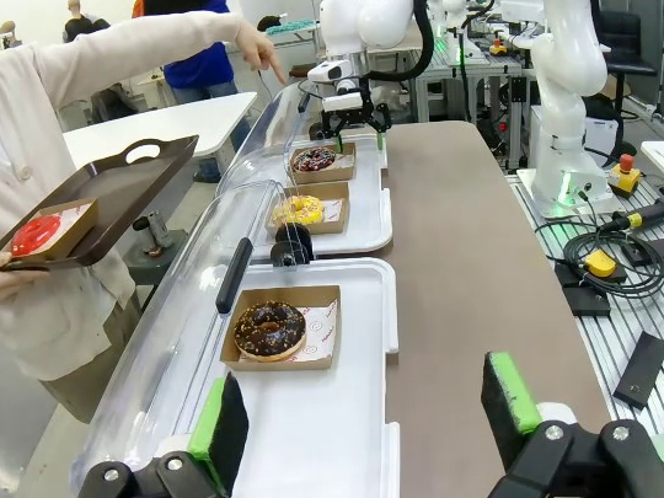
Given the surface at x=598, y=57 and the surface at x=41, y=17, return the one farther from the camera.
the surface at x=41, y=17
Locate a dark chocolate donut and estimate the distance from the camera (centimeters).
x=269, y=328, 56cm
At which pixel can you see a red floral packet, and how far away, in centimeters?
I'd need a view that shows the red floral packet, and this one doesn't.
